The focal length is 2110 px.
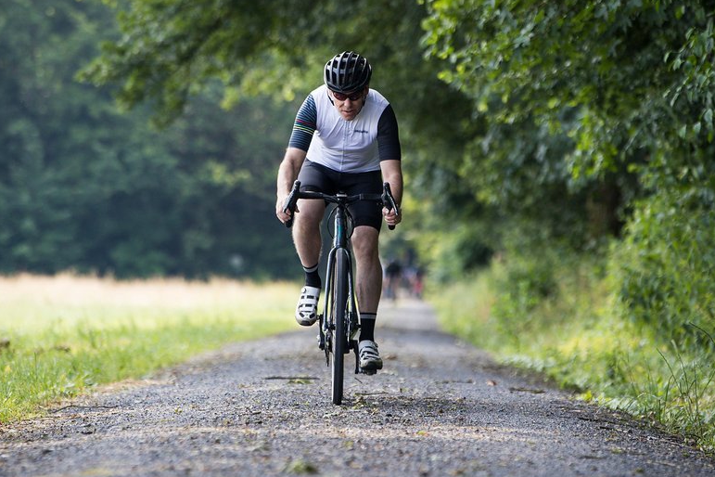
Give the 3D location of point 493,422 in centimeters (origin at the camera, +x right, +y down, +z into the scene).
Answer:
(83, 111, 1278)

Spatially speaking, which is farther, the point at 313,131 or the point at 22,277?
the point at 22,277

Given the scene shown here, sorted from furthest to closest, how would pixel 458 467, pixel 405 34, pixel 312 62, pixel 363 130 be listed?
pixel 312 62
pixel 405 34
pixel 363 130
pixel 458 467

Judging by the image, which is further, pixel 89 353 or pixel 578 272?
pixel 578 272

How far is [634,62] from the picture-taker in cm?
1945

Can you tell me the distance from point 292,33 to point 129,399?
1829 centimetres

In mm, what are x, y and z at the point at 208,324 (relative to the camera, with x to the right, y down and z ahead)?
(-2519, 1447, 35583)

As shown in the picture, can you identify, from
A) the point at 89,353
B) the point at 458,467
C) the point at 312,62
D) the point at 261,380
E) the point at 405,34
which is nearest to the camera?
the point at 458,467

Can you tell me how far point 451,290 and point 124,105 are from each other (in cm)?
3754

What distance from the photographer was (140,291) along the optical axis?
55.0 m

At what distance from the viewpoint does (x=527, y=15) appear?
1777cm

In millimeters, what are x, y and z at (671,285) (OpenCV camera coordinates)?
(3139, 467, 21073)

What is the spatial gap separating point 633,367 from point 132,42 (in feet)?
51.2

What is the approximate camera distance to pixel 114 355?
2076 centimetres

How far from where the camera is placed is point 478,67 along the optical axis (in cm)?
1989

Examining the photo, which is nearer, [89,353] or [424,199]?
[89,353]

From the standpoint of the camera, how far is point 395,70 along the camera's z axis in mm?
35115

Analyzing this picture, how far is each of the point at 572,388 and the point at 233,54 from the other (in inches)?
636

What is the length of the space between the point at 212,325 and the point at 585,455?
24.8 m

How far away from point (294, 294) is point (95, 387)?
50.8 meters

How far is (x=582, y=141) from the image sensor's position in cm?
1981

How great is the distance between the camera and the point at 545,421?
13.2 m

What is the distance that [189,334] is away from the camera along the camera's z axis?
1170 inches
